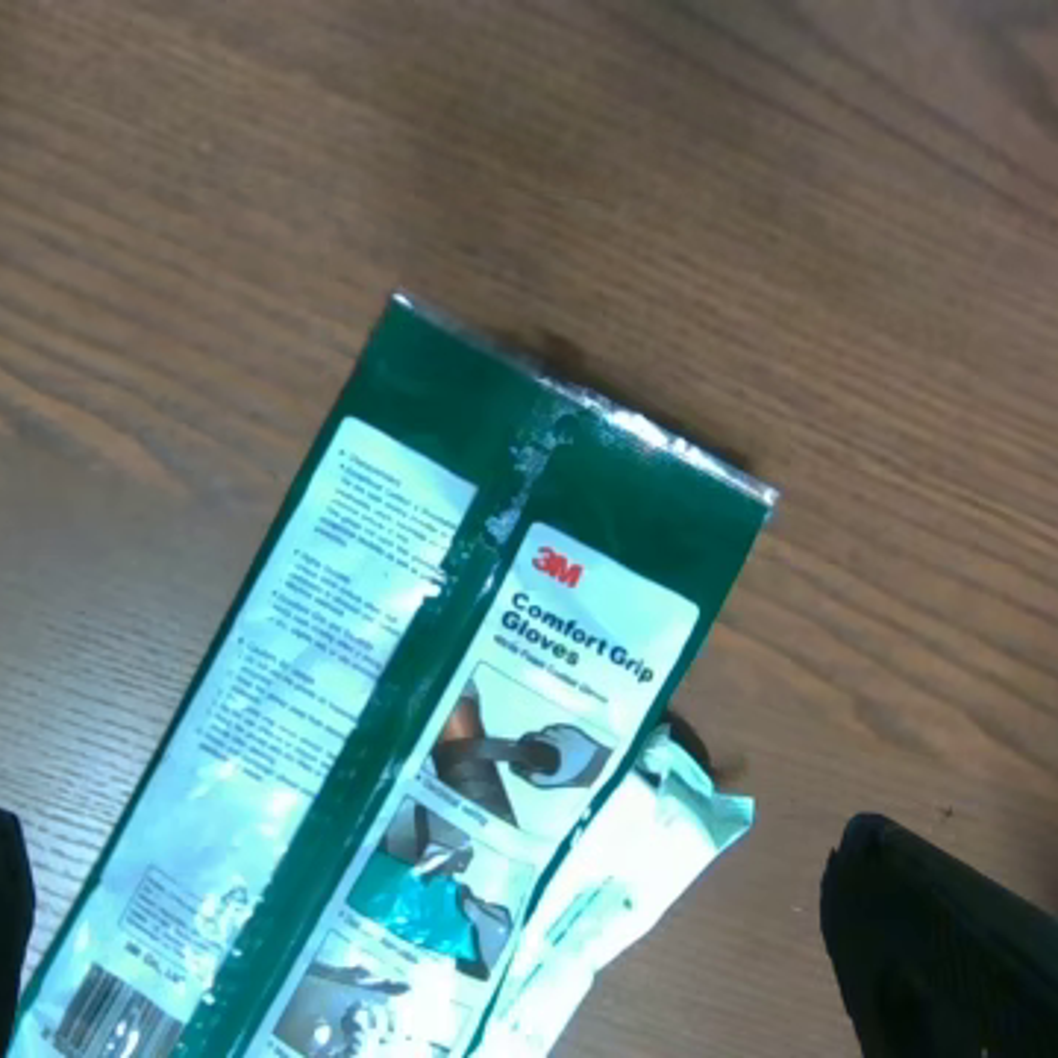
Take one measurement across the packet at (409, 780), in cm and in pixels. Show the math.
True span ≈ 12.9 cm
Opposite edges: (201, 670), (559, 859)
Apparent span = √((559 − 201)² + (859 − 670)²) = 405 px
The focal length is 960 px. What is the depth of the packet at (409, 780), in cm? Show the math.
Depth = focal length × true span ÷ apparent span = 960 × 12.9 ÷ 405 = 30.6 cm
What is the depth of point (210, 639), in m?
0.318
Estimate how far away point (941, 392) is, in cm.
33.2
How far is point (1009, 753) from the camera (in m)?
0.340
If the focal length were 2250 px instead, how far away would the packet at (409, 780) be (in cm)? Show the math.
Depth = focal length × true span ÷ apparent span = 2250 × 12.9 ÷ 405 = 71.7 cm
